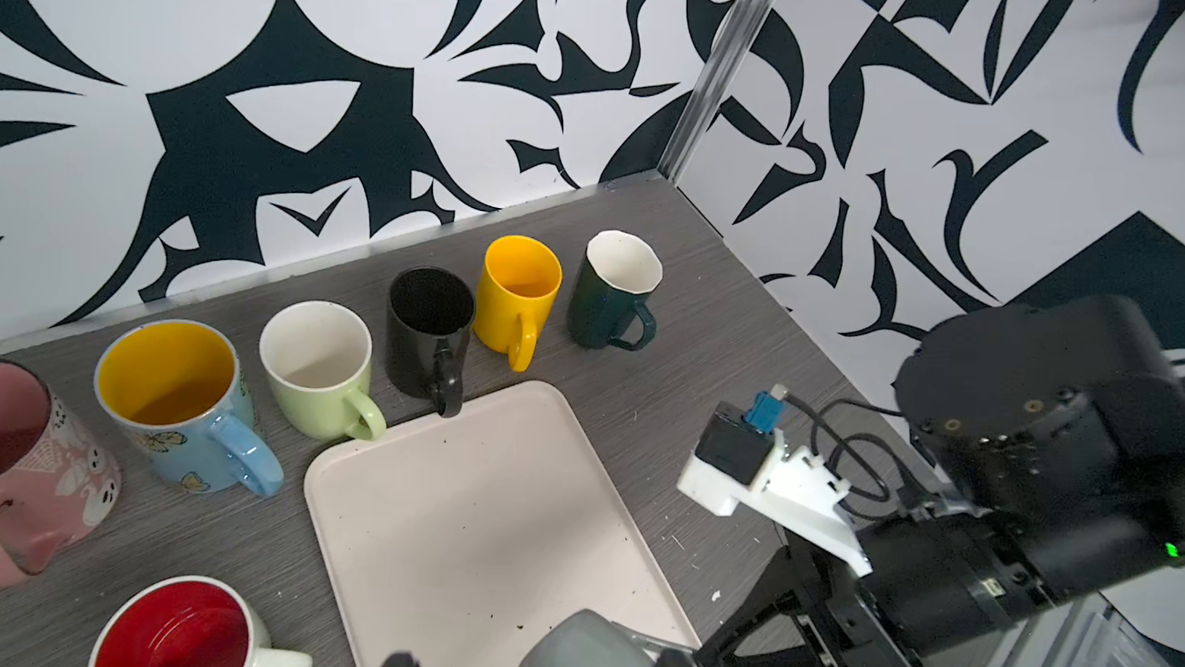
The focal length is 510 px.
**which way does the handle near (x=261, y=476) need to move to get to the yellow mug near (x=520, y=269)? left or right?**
right

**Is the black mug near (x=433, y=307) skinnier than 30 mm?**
no

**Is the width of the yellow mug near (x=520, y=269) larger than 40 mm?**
yes

